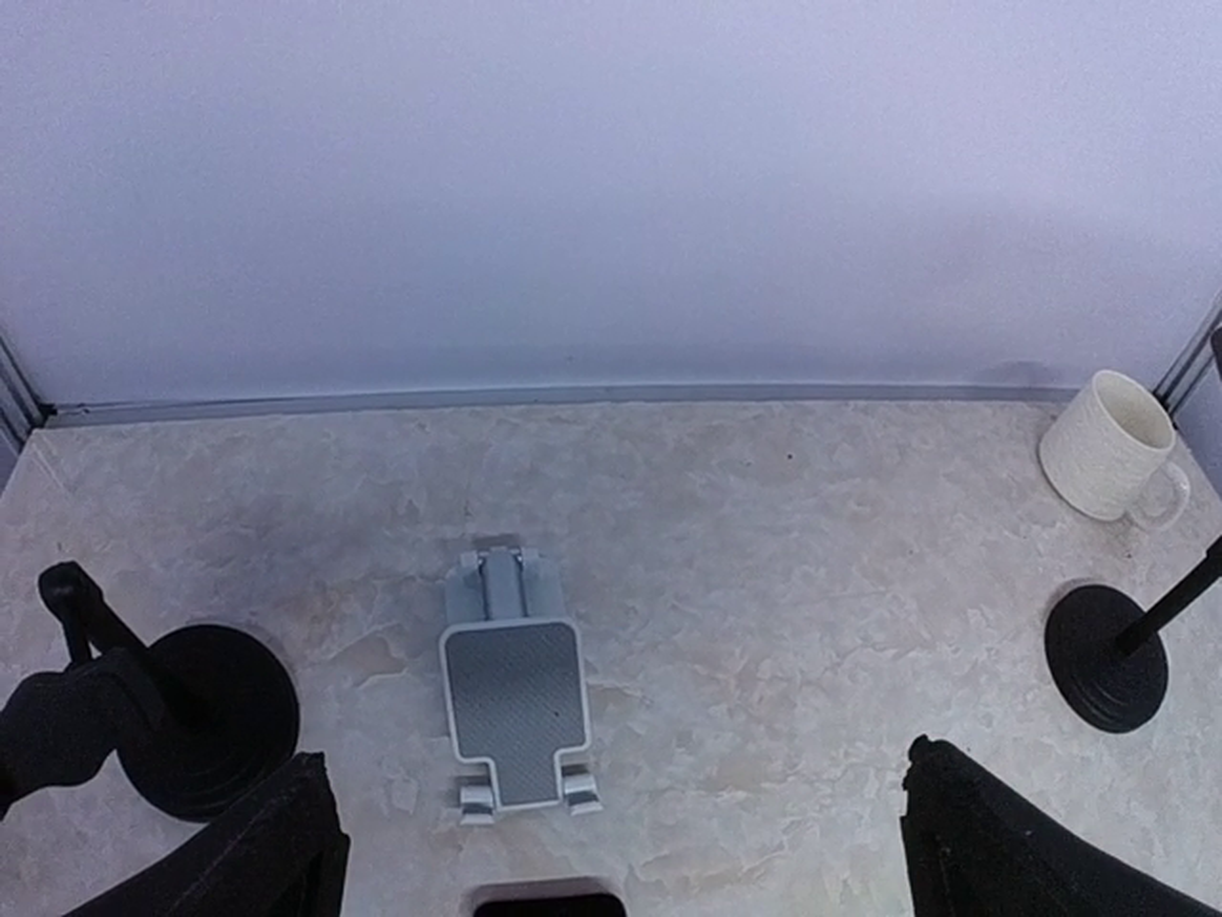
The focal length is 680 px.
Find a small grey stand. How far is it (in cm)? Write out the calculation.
Location: (510, 648)
Endpoints: (445, 693), (583, 675)
Size in pixels = √((583 − 445)² + (693 − 675)²) = 139 px
Physical size ≈ 6.4 cm
Distance from the camera = focal length × physical size ÷ size in pixels = 680 × 6.4 ÷ 139 = 31.3 cm
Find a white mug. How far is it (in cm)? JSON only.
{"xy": [1110, 444], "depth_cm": 41.5}
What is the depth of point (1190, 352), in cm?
56.7
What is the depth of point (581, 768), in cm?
31.7
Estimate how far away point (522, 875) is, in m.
0.277
